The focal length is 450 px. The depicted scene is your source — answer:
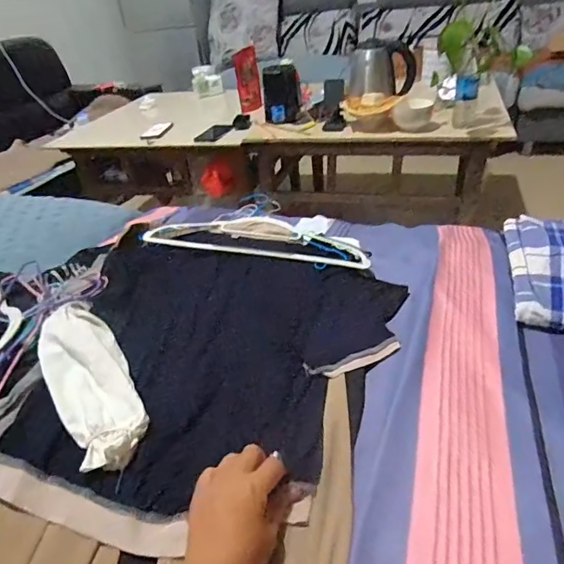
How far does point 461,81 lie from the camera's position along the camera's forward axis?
130.0 cm

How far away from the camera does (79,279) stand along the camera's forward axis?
0.796 m

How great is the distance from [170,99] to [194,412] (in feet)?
6.046

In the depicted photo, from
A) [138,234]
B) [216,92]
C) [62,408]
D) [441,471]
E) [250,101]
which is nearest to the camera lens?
[441,471]

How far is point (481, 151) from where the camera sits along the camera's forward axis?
1397 millimetres

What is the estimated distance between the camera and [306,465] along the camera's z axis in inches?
19.50

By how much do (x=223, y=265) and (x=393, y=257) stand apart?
1.049 ft

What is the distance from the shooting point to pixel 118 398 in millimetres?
575

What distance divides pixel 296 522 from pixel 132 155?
164.4 centimetres

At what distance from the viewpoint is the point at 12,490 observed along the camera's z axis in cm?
51.4

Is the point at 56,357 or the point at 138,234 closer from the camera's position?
the point at 56,357

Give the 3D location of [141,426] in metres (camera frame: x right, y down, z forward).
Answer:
(-0.166, 0.170, 0.535)

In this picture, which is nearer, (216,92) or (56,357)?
(56,357)

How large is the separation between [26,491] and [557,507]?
56.7 cm

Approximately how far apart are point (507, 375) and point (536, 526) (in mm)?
213

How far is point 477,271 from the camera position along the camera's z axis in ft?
2.666

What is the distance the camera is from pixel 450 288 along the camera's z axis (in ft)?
2.539

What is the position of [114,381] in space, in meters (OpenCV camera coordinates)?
(-0.218, 0.129, 0.590)

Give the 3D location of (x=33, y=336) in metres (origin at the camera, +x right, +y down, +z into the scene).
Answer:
(-0.392, 0.085, 0.714)

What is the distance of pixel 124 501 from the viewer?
490 millimetres

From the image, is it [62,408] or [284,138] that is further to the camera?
[284,138]

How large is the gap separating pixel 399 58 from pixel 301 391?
1309mm

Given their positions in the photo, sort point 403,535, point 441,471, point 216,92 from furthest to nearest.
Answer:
point 216,92 > point 441,471 > point 403,535
